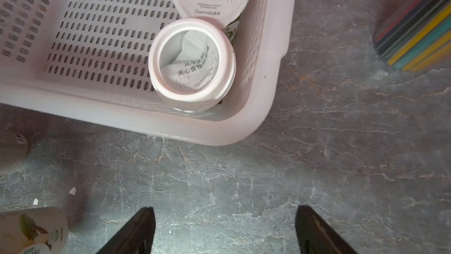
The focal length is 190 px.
estimated depth of the pale perforated plastic basket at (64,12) - 0.277 m
the small white-lidded yogurt cup at (193,90) axial distance ahead of gripper - 0.078 m
left or right from the fingertips to the small white-lidded yogurt cup at (193,90) - Left
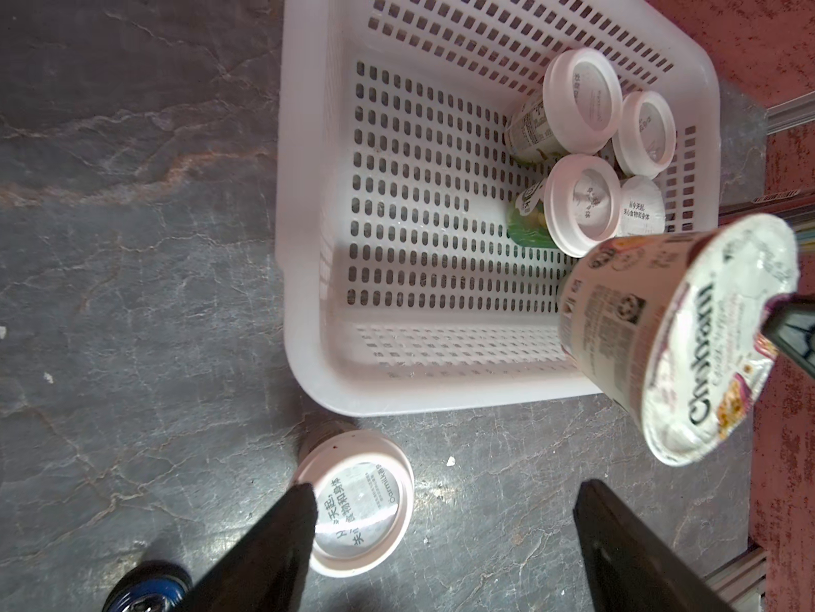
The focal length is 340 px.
estimated depth of the small round white-lidded yogurt cup at (567,120) - 0.251 m
the pale perforated plastic basket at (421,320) axial distance ahead of gripper - 0.182 m
left or right from the fingertips to the pale perforated plastic basket - Left
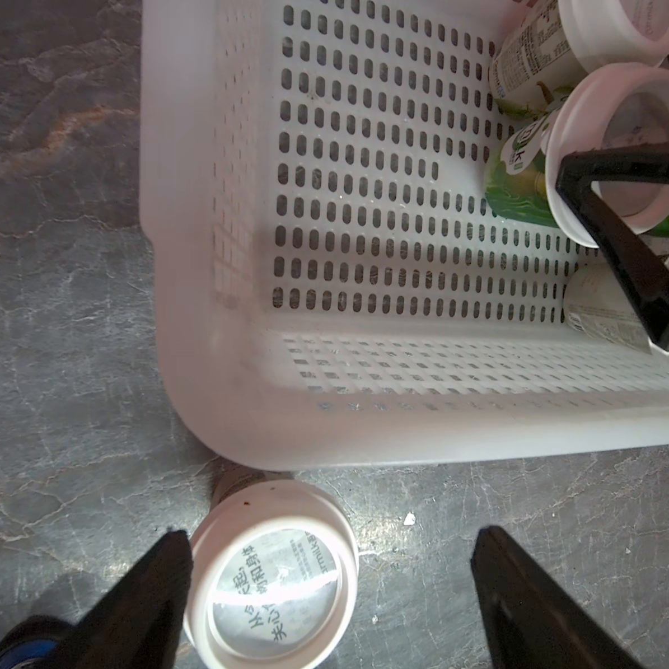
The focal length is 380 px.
estimated depth of the pale perforated plastic basket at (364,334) - 0.225 m
left or right from the fingertips to the pale perforated plastic basket - Right
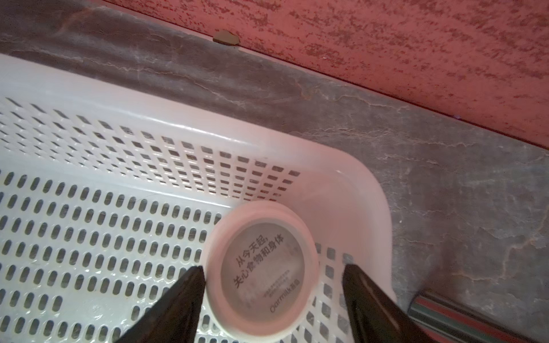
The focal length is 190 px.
estimated depth of the small cup - 0.117 m
left or right from the fingertips to the basket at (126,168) - Left
